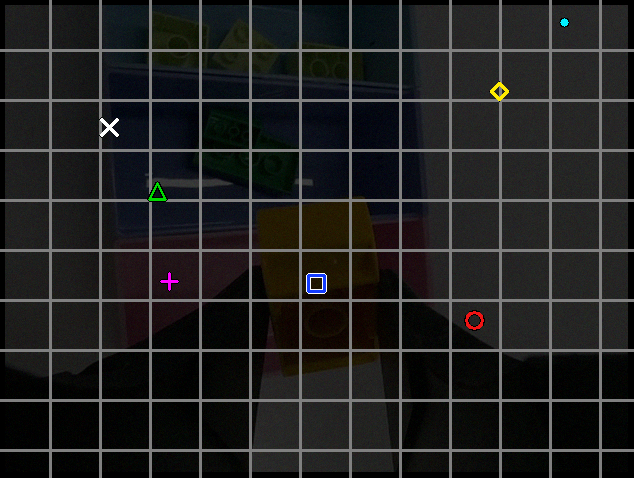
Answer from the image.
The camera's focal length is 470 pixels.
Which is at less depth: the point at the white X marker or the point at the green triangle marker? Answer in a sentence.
In the comparison between the point at the white X marker and the point at the green triangle marker, the closer to the camera is the point at the white X marker.

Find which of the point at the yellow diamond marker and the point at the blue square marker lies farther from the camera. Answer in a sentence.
Given the point at the yellow diamond marker and the point at the blue square marker, the farther one from the lens is the point at the yellow diamond marker.

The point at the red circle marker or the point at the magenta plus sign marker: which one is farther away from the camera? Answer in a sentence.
Out of the point at the red circle marker and the point at the magenta plus sign marker, the one further from the camera is the point at the red circle marker.

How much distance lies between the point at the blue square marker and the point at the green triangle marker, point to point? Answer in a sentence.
The distance separating the point at the blue square marker and the point at the green triangle marker is roughly 0.178 metres.

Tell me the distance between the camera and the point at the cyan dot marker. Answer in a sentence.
The distance from the camera to the point at the cyan dot marker is 0.431 metres.

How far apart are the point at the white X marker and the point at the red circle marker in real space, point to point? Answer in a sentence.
distance from the point at the white X marker to the point at the red circle marker is roughly 0.306 metres

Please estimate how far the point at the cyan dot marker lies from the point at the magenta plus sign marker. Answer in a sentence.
The direct distance between the point at the cyan dot marker and the point at the magenta plus sign marker works out to 0.427 metres.

